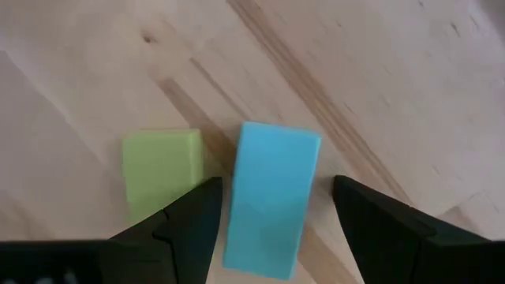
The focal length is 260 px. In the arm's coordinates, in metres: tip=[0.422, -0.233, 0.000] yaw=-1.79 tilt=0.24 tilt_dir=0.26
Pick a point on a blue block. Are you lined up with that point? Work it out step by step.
Blue block: pixel (270, 199)
Where the gripper would land: (282, 186)
Gap right in the picture ≈ -0.004 m
Gap up in the picture ≈ -0.002 m
Picture right, in the arm's axes = (cos(yaw), sin(yaw)) = (cos(-1.79), sin(-1.79)) = (-0.217, -0.976)
Picture up, in the arm's axes = (-sin(yaw), cos(yaw)) = (0.976, -0.217)
Move = gap right × picture right + gap up × picture up = -0.004 × (-0.217, -0.976) + (-0.002) × (0.976, -0.217) = (-0.001, 0.004) m
New position = tip + move = (0.422, -0.233) + (-0.001, 0.004) = (0.421, -0.229) m
Distance to move = √((-0.001)² + 0.004²) = 0.004 m
Lined up (within 0.02 m)? 0.004 < 0.02, so yes
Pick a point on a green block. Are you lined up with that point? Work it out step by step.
Green block: pixel (162, 169)
Where the gripper would land: (282, 186)
Gap right in the picture ≈ -0.046 m
Gap up in the picture ≈ 0.009 m
Picture right, in the arm's axes = (cos(yaw), sin(yaw)) = (cos(-1.79), sin(-1.79)) = (-0.217, -0.976)
Picture up, in the arm's axes = (-sin(yaw), cos(yaw)) = (0.976, -0.217)
Move = gap right × picture right + gap up × picture up = -0.046 × (-0.217, -0.976) + 0.009 × (0.976, -0.217) = (0.019, 0.043) m
New position = tip + move = (0.422, -0.233) + (0.019, 0.043) = (0.441, -0.190) m
Distance to move = √(0.019² + 0.043²) = 0.047 m
Lined up (within 0.02 m)? 0.047 ≥ 0.02, so no
